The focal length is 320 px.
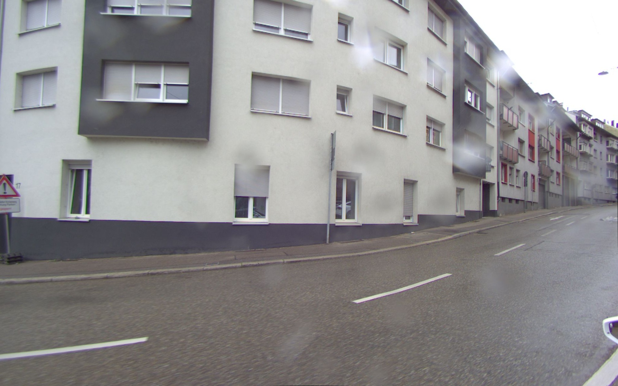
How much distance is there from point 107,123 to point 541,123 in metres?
41.0

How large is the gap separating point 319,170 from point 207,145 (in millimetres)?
4120

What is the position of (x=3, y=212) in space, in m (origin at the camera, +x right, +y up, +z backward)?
(-12.15, -0.65, -12.51)

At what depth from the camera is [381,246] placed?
11.2 m

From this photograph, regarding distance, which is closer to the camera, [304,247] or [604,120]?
[304,247]

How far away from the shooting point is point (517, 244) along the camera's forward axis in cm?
1059

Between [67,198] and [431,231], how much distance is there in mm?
14851

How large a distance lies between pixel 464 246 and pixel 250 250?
24.1ft

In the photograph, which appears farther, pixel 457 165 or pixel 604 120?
pixel 604 120

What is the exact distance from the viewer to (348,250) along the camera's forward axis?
10611mm

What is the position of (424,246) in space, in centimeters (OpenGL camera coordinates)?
(411, -178, -1152)

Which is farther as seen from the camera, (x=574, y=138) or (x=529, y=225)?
(x=574, y=138)

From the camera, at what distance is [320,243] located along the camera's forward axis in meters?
11.9

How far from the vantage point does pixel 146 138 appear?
1082 centimetres

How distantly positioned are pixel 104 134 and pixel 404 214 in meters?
12.5

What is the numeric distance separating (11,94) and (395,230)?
52.9 ft

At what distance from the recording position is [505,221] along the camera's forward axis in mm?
19709

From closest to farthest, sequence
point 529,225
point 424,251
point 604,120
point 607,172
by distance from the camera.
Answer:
point 424,251
point 529,225
point 607,172
point 604,120

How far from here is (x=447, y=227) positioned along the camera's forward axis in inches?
633

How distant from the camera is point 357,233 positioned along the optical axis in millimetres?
12721

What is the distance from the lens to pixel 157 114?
34.8 ft

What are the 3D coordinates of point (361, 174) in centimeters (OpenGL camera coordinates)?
(206, 81, -1289)

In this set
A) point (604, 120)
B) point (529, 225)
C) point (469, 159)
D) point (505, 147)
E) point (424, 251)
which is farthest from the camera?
point (604, 120)
